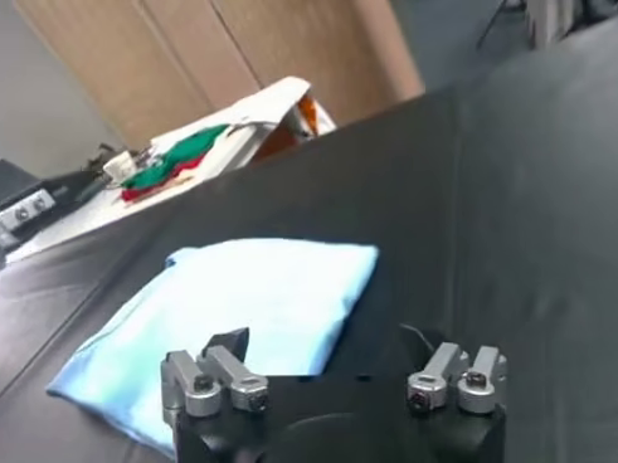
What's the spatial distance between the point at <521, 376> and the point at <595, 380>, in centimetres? 3.1 centimetres.
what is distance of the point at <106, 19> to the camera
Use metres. 1.957 metres.
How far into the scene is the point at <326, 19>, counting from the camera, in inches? 68.6 inches.
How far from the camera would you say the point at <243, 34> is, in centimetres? 172.7 centimetres.
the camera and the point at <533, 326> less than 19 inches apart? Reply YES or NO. YES.
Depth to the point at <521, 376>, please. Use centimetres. 20.4 centimetres.
